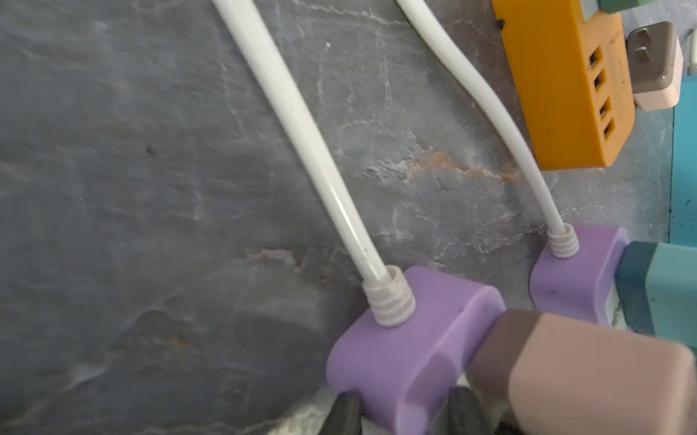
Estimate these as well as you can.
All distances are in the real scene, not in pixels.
**Report the point-to-point distance between the point at column 596, row 290 and the point at column 24, row 303. Round it.**
18 cm

**Where along the depth axis is the point at column 24, row 303, counting from the camera? Round it.**
7 cm

**How far is the point at column 396, row 220 from where the picture was taken? Round it.**
12 cm

**Tell me how far into the scene the point at column 422, row 96 sits, measured from the camera. Round it.**
12 cm

**Guess how far the point at column 570, row 368 is from the lens. Round it.**
8 cm

**Checking: how far is the point at column 596, row 290 from my camera right now? Round it.**
15 cm

**Report the depth value at the point at column 327, row 66. Round it.**
10 cm

**The point at column 22, row 11 is less than 20 cm from camera, true? Yes or no?**
yes

